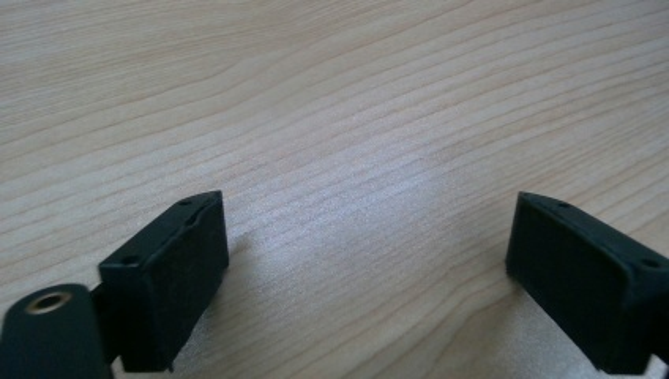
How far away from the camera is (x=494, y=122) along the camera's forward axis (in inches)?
4.92

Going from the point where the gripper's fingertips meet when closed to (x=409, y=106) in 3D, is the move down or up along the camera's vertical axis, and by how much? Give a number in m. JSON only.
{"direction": "up", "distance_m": 0.039}

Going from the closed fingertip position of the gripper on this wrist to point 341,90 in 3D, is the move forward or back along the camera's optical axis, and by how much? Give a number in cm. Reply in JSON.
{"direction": "forward", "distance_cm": 1.8}

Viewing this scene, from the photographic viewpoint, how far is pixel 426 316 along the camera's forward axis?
0.09m

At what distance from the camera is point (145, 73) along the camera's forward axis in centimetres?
13.6

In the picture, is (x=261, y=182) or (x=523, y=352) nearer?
(x=523, y=352)

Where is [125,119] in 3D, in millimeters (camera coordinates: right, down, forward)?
(-77, -26, 125)

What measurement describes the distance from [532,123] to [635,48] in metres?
0.07

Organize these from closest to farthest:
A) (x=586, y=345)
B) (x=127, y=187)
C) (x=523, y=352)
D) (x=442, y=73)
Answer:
1. (x=586, y=345)
2. (x=523, y=352)
3. (x=127, y=187)
4. (x=442, y=73)

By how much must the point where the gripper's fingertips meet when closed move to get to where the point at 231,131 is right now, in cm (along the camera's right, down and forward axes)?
(-4.7, -2.8, 0.9)

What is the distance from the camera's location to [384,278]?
0.324ft

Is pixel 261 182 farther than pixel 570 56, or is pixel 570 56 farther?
pixel 570 56

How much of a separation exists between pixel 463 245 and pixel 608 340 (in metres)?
0.04

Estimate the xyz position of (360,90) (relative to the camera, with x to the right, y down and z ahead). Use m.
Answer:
(0.010, -0.038, 0.132)

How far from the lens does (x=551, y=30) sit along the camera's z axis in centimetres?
14.9

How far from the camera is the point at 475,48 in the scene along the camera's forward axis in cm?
14.3

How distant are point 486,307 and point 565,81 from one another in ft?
0.32

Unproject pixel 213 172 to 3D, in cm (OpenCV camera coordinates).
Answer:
(-4.1, -0.6, 11.5)

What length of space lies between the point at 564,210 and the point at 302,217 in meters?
0.07

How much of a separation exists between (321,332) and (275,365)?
1.4 cm

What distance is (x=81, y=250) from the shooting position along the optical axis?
0.336ft

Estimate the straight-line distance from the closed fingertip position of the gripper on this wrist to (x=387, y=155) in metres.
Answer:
0.02

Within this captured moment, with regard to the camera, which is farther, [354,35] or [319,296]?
[354,35]

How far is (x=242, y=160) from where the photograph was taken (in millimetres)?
117

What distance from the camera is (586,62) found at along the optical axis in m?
0.14

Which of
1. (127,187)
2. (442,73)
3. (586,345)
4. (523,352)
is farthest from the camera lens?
(442,73)

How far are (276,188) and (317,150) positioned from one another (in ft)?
0.07
